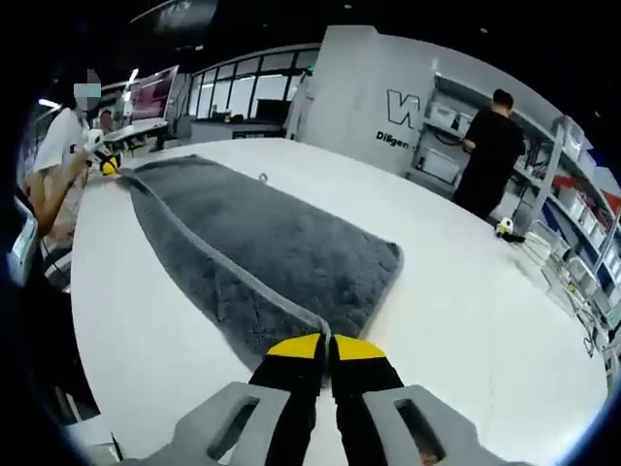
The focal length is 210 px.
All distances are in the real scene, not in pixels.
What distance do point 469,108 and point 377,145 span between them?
54.28 inches

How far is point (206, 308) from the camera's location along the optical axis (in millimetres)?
170

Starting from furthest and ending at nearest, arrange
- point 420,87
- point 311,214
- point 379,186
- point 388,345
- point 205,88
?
point 205,88 > point 420,87 > point 379,186 > point 311,214 > point 388,345

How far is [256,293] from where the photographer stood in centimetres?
18.6

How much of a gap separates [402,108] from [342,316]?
9.101 feet

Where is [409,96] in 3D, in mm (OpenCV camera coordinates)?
(1126, -1847, 1943)

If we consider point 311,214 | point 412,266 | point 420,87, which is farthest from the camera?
point 420,87

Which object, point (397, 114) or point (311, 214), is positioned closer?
point (311, 214)

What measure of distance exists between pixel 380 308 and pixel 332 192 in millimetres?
350

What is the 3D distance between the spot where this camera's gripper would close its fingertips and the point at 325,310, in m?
0.07

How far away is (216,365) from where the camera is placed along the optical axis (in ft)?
0.42

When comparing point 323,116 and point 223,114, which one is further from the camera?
point 323,116

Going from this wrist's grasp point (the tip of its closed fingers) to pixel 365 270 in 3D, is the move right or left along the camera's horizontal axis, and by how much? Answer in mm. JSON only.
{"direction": "right", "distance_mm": 47}

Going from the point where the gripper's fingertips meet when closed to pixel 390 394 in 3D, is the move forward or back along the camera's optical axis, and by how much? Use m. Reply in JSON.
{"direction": "back", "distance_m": 0.071}

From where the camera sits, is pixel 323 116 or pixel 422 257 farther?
pixel 323 116

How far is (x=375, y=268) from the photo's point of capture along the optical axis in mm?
272

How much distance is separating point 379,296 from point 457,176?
2.26m

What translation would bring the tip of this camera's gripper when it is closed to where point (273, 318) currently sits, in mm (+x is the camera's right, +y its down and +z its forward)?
(-53, 12, 39)

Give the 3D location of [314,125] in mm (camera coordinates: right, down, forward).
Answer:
(-90, -1669, 2609)

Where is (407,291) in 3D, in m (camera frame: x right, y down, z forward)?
(0.117, 0.068, 0.257)

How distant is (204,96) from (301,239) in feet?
22.46

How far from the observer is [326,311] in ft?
0.65

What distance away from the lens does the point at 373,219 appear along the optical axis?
1.400 ft

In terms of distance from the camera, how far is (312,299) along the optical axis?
207mm

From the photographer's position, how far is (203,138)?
2.29m

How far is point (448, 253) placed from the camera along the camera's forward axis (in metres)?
0.39

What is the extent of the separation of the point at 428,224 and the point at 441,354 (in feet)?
1.28
